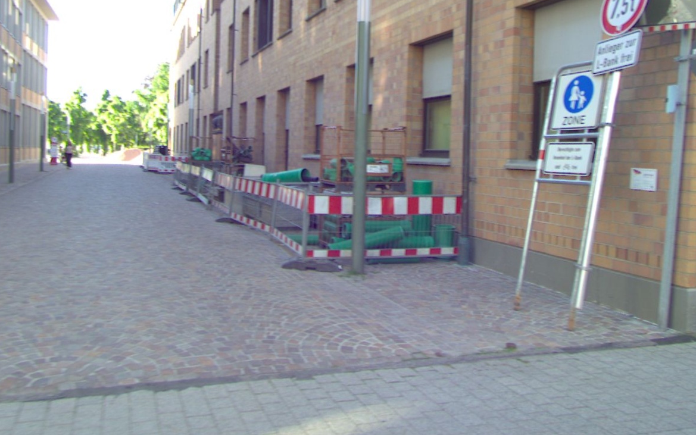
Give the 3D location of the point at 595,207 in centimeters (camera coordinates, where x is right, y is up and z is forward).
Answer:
(230, 11, 588)

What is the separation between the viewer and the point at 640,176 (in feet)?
21.2

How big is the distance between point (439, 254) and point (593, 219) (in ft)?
8.58

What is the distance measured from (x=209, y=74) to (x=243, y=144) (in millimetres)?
14205

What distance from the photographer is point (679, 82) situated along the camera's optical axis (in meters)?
6.01

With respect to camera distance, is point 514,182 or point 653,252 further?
point 514,182

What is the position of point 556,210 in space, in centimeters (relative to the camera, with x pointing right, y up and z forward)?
(254, 10, 764)

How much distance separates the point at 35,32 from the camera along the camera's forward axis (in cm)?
4465

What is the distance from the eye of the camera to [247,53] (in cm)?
2450

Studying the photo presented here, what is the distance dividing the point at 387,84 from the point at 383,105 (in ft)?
1.42

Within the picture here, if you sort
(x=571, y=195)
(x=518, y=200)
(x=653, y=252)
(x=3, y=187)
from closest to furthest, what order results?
1. (x=653, y=252)
2. (x=571, y=195)
3. (x=518, y=200)
4. (x=3, y=187)

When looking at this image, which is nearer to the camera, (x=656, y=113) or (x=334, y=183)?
(x=656, y=113)

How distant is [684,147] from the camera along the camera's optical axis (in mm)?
5947

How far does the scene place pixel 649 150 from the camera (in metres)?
6.39

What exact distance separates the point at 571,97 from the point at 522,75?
204cm

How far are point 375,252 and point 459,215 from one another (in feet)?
5.37

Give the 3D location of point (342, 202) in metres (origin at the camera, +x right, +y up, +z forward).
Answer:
(-0.08, 0.20, 8.35)

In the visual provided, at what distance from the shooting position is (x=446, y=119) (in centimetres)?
1113

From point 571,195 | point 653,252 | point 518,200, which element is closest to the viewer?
point 653,252

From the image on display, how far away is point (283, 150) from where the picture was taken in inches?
764

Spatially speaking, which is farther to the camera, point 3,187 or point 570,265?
point 3,187

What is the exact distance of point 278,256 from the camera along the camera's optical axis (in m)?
8.70

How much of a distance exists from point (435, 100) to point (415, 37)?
4.01ft
